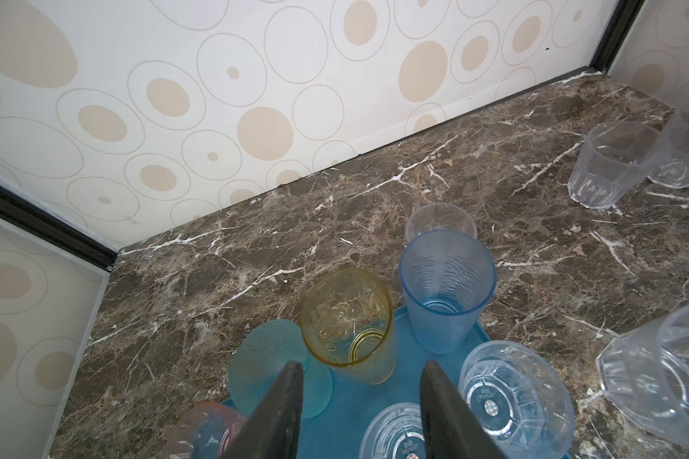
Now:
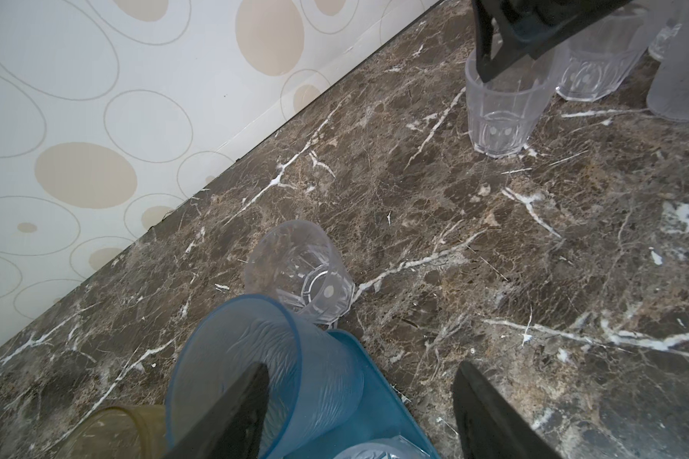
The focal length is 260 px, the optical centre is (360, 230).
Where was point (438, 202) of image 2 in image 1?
[536, 227]
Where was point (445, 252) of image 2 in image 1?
[538, 263]
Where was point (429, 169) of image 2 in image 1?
[530, 202]
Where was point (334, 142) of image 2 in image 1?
[450, 162]
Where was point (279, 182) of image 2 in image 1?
[399, 179]
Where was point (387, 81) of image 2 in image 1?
[499, 129]
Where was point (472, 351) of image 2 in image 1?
[553, 334]
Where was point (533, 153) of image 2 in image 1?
[619, 213]
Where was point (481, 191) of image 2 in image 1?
[573, 228]
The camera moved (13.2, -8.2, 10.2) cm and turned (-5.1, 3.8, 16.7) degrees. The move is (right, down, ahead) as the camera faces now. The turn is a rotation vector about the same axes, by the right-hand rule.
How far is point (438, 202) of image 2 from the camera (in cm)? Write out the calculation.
Match in image 1: (536, 227)
Lens distortion: small
Corrected for the turn = (536, 227) rotated by (5.1, -3.8, -16.7) degrees = (503, 158)
Parallax in x = 503 − 438 = 65 px
Pixels from centre = 503 − 360 = 143 px
Depth = (focal length × move right − pixels from centre × move ahead) ÷ parallax = (260 × 13.2 − 143 × 10.2) ÷ 65 = (3432 − 1458.6) ÷ 65 = 1973.4 ÷ 65 = 30.4 cm
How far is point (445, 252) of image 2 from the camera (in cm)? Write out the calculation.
Match in image 1: (538, 263)
Lens distortion: small
Corrected for the turn = (538, 263) rotated by (5.1, -3.8, -16.7) degrees = (513, 191)
Parallax in x = 513 − 445 = 68 px
Pixels from centre = 513 − 360 = 153 px
Depth = (focal length × move right − pixels from centre × move ahead) ÷ parallax = (260 × 13.2 − 153 × 10.2) ÷ 68 = (3432 − 1560.6) ÷ 68 = 1871.4 ÷ 68 = 27.5 cm
